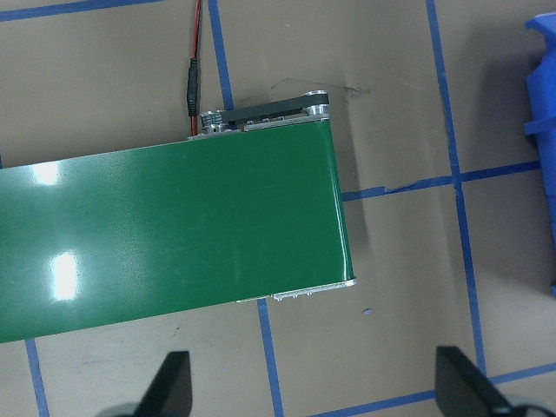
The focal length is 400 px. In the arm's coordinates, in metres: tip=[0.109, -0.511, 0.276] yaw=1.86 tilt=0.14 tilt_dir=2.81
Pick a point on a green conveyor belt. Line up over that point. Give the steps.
Green conveyor belt: at (166, 235)
Where the gripper would land: (276, 276)
Gap right in the image ≈ -0.098 m
Gap up in the image ≈ 0.040 m
Image right, in the arm's axes = (cos(yaw), sin(yaw)) = (cos(1.86), sin(1.86)) = (-0.285, 0.958)
Image up, in the arm's axes = (-sin(yaw), cos(yaw)) = (-0.958, -0.285)
Move = gap right · image right + gap up · image up = -0.098 · (-0.285, 0.958) + 0.040 · (-0.958, -0.285) = (-0.010, -0.105) m
Target = tip + move = (0.109, -0.511) + (-0.010, -0.105) = (0.099, -0.616) m
Length of the move = √((-0.010)² + (-0.105)²) = 0.105 m
Lined up before the move (within 0.02 m)? 0.105 ≥ 0.02, so no
